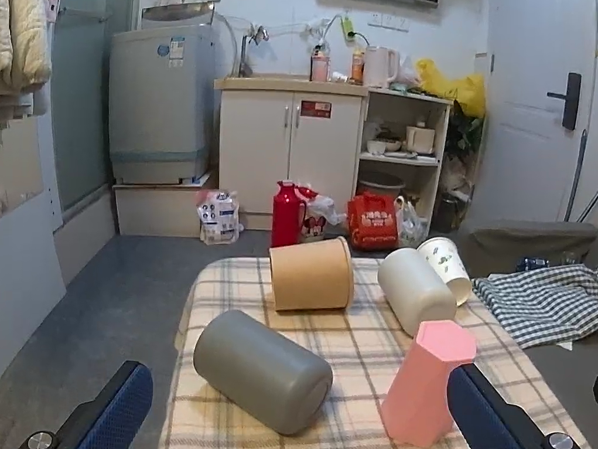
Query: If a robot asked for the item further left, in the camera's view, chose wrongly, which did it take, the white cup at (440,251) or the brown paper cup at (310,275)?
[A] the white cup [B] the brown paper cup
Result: A
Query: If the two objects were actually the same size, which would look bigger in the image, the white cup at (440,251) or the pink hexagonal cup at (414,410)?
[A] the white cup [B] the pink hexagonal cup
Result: B
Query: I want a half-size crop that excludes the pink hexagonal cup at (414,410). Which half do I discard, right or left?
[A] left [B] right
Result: B
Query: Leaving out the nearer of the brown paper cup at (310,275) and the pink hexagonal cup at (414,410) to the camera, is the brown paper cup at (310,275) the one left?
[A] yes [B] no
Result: A
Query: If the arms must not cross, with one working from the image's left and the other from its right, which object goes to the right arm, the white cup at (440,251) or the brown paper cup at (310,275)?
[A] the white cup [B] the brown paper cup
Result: A
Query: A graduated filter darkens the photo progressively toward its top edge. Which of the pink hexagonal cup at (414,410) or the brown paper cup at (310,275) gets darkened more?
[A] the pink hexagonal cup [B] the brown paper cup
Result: B
